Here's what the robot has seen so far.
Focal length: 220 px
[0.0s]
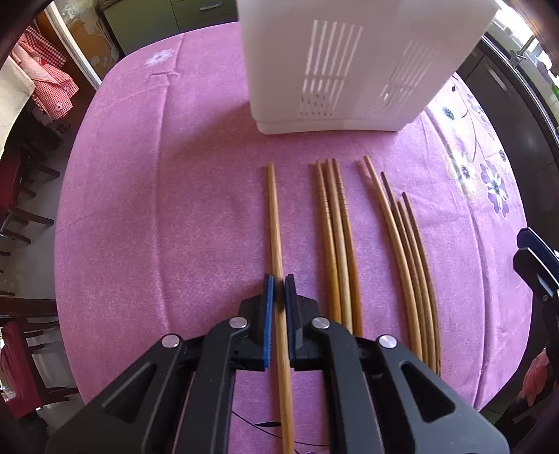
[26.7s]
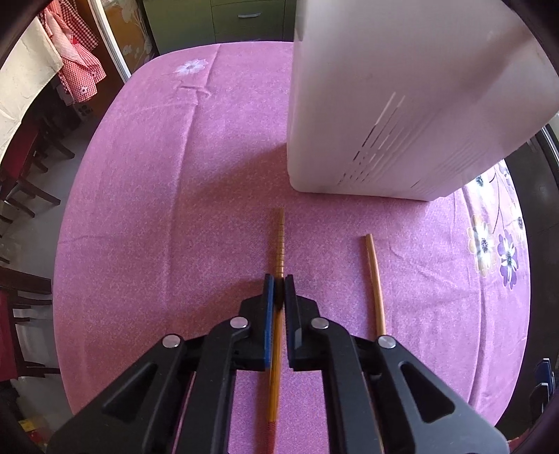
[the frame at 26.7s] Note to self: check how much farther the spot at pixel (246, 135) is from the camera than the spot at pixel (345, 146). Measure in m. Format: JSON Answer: {"answer_m": 0.069}
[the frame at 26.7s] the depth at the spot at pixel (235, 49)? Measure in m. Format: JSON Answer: {"answer_m": 0.209}
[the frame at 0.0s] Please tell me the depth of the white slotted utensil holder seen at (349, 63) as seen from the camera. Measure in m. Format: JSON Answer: {"answer_m": 0.084}
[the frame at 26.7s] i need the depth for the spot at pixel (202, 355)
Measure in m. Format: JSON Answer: {"answer_m": 0.060}
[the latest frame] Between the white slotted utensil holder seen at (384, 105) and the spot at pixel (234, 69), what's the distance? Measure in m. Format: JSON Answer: {"answer_m": 0.206}
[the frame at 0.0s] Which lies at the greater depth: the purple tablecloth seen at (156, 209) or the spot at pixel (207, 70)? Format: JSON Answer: {"answer": "spot at pixel (207, 70)"}
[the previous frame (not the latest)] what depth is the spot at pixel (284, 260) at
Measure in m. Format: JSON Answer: {"answer_m": 0.133}
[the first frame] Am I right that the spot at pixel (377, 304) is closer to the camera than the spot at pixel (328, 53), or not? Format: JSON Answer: {"answer": false}
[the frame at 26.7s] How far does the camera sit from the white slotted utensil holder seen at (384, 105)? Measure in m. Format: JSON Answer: {"answer_m": 0.062}
